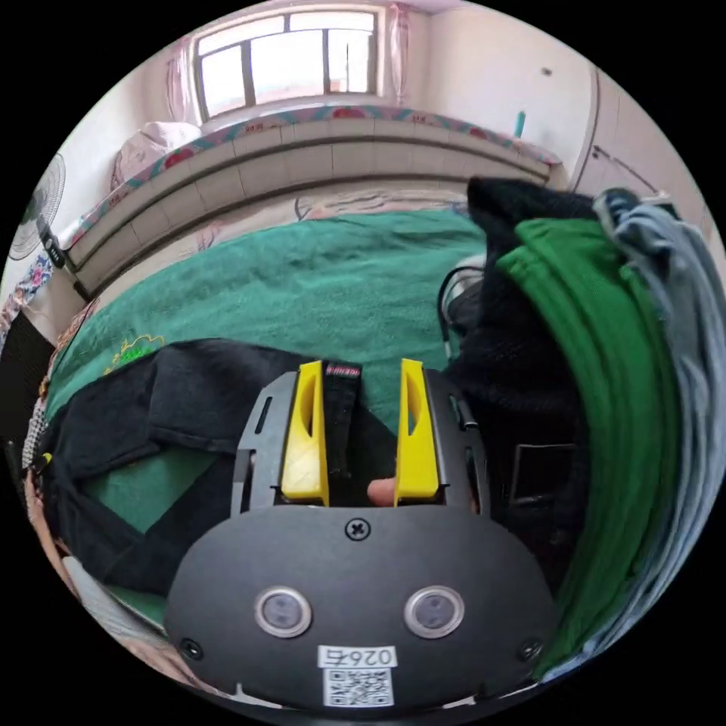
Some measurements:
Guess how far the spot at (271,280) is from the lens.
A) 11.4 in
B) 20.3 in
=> A) 11.4 in
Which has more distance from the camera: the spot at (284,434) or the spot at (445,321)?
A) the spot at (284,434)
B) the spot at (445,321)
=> B) the spot at (445,321)
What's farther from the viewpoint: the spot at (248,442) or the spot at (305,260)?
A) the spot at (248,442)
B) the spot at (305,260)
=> B) the spot at (305,260)
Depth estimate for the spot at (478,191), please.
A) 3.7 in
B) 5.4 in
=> B) 5.4 in
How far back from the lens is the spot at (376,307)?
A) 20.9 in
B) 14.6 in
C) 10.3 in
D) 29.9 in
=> C) 10.3 in
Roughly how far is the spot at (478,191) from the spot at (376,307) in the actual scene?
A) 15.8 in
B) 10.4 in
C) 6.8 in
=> C) 6.8 in
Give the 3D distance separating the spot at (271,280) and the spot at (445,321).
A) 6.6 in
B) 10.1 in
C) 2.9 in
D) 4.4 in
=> B) 10.1 in
